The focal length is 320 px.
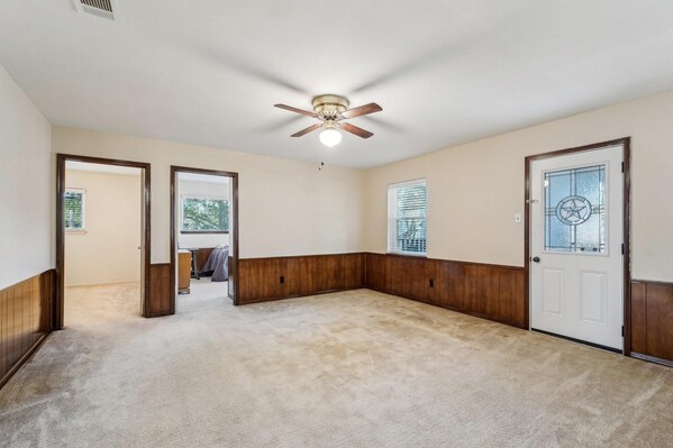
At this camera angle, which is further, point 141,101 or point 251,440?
point 141,101

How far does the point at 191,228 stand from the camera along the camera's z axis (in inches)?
346

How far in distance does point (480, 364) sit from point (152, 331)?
12.1 feet

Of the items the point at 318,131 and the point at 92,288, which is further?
the point at 92,288

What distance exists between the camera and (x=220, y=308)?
16.6ft

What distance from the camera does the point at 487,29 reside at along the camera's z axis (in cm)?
208

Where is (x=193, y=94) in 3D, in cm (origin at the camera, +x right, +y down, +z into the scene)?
(-135, -123, 312)

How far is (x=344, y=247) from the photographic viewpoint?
6522 mm

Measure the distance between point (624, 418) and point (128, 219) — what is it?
858 centimetres

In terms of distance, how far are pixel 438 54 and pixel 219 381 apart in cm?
305

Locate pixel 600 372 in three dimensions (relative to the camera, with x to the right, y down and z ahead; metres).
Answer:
(2.29, 1.28, 2.74)

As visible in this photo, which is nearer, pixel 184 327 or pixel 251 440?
pixel 251 440

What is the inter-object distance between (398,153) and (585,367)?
371 centimetres

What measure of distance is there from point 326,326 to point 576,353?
270 centimetres

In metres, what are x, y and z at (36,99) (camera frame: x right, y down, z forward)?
(-2.96, -1.23, 3.27)

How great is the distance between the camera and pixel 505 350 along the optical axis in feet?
10.6

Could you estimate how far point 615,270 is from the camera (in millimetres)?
3232

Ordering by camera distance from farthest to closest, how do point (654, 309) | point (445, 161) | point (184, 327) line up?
point (445, 161) > point (184, 327) > point (654, 309)

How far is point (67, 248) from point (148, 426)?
21.7ft

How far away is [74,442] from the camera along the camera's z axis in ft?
6.07

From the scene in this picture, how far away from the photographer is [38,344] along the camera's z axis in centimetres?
343

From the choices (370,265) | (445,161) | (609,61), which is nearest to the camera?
(609,61)

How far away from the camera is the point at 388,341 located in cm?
350
